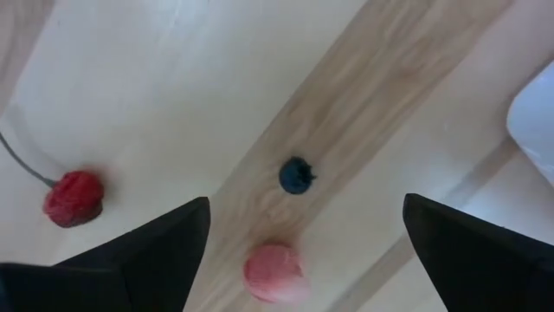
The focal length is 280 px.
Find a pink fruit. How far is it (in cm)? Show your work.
Position in the image: (275, 273)
Endpoints: (243, 273), (302, 273)
Size in pixels = 302 − 243 = 59 px
Real size ≈ 2.7 cm
Distance from the camera = focal length × real size ÷ size in pixels = 280 × 2.7 ÷ 59 = 12.8 cm
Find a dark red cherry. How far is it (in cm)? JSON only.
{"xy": [74, 198], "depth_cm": 11.1}
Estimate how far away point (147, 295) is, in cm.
6.6
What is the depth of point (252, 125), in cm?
11.6
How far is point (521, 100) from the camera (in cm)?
11.6
